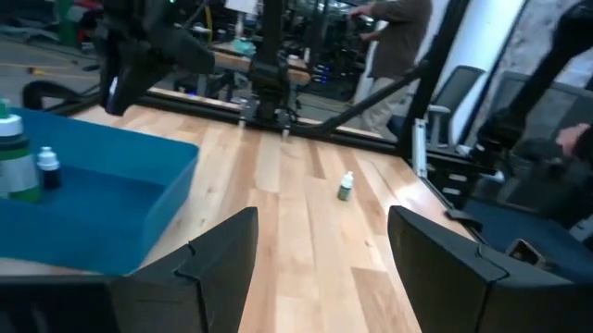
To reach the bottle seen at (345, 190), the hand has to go right.
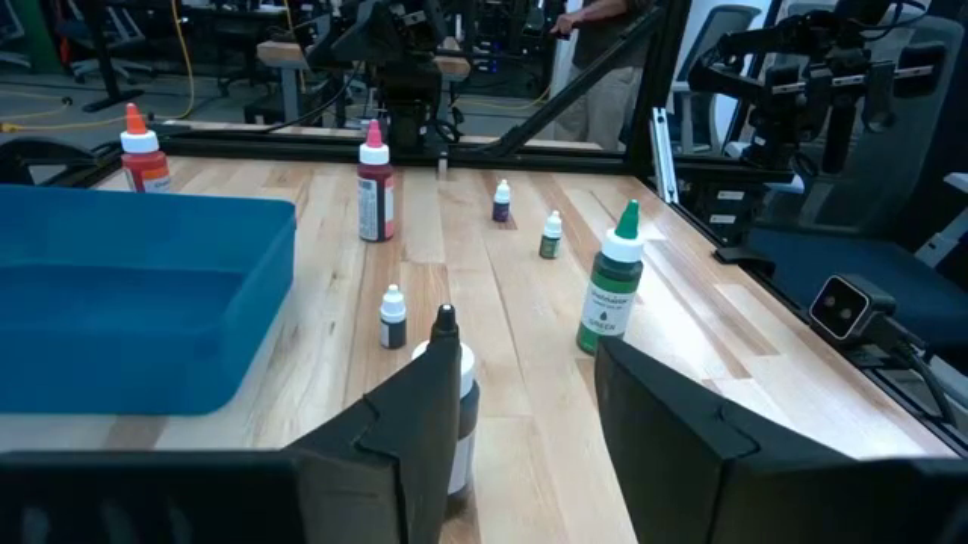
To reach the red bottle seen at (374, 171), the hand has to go left.
